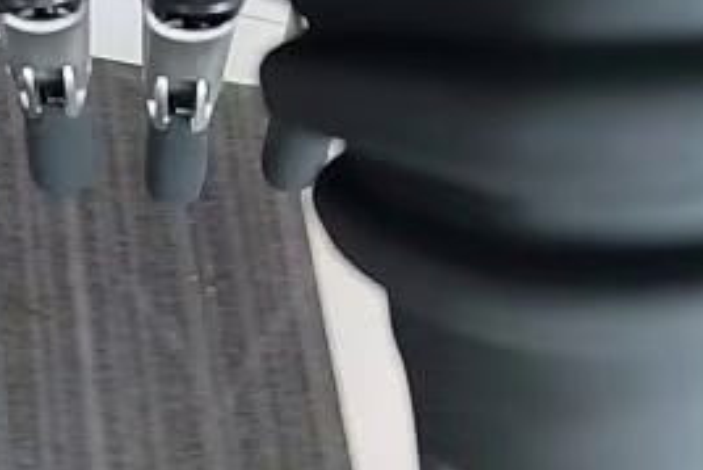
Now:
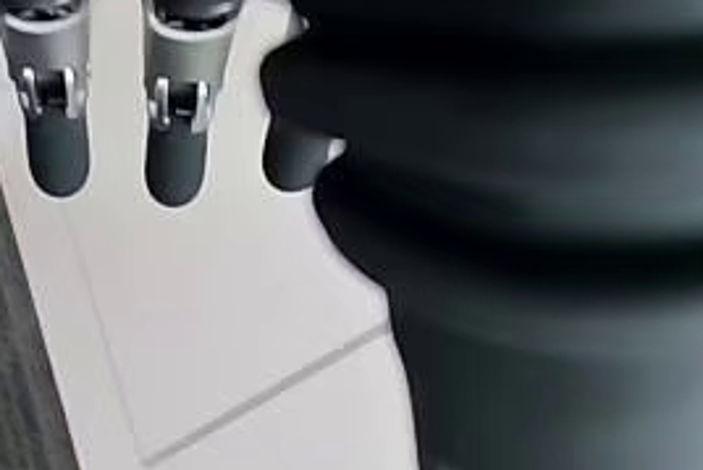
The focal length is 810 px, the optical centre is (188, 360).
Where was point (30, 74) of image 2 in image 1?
on the gripper
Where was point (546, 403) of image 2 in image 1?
on the gripper
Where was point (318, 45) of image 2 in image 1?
on the gripper
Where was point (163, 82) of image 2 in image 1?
on the gripper
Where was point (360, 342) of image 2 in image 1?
out of view
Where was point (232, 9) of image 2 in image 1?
on the gripper
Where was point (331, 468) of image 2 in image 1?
out of view
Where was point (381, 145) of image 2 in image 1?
on the gripper
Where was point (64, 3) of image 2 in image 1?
on the gripper
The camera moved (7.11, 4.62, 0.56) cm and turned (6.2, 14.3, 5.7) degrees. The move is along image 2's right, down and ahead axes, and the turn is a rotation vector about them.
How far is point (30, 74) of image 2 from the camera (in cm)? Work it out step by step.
Same point in image 1: it moves with the camera, so can't triangulate
Depth ≈ 15.9 cm
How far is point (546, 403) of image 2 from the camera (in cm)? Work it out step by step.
Same point in image 1: it moves with the camera, so can't triangulate
Depth ≈ 6.1 cm
